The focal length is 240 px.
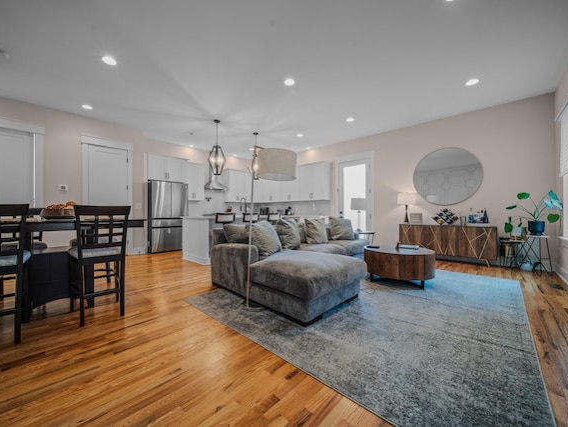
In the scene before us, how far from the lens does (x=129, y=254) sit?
518cm

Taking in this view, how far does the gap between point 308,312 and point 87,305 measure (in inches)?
87.6

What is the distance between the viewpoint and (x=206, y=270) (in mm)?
3858

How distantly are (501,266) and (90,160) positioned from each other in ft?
25.7

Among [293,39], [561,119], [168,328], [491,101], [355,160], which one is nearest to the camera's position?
[168,328]

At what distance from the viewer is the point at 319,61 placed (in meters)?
3.01

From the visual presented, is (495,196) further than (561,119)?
Yes

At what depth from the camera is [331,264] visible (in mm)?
2262

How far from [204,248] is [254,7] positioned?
3.56 meters

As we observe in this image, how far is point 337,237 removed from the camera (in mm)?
4379

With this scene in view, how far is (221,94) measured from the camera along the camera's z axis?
375 centimetres

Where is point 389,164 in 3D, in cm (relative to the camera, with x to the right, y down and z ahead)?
(240, -112, 555)

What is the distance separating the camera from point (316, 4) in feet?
7.17

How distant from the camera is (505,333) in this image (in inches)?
75.3

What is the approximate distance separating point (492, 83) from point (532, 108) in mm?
1123

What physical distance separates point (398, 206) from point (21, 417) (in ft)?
19.2

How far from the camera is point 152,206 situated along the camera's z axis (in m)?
5.53

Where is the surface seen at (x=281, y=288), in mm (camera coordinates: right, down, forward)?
(-31, 657, 2102)

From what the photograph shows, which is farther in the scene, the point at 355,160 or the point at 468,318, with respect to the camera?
the point at 355,160

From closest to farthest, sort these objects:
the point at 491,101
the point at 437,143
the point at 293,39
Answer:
the point at 293,39 → the point at 491,101 → the point at 437,143

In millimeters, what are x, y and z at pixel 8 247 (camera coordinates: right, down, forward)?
(-2944, 361, 2455)

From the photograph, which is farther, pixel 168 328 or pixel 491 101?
pixel 491 101

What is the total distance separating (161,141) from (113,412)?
6.40 m
